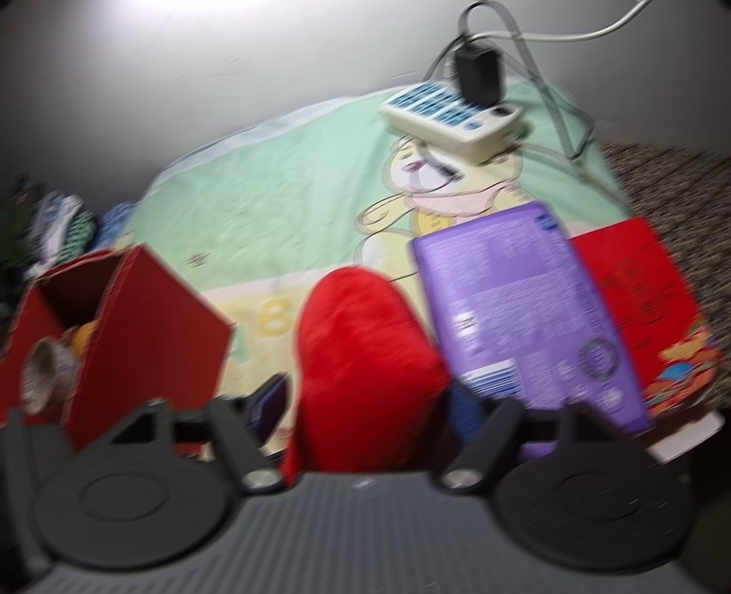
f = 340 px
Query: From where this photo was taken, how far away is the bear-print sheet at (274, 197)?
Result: 38.4 cm
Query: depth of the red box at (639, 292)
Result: 15.6 cm
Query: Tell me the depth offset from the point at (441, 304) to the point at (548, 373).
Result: -3.8 cm
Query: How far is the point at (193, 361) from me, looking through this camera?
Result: 24.3 cm
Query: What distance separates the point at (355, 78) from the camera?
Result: 43.6 cm
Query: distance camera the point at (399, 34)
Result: 36.7 cm
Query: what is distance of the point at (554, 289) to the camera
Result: 15.3 cm
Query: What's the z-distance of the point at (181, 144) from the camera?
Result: 55.6 cm
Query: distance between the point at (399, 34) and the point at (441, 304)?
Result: 41.5 cm
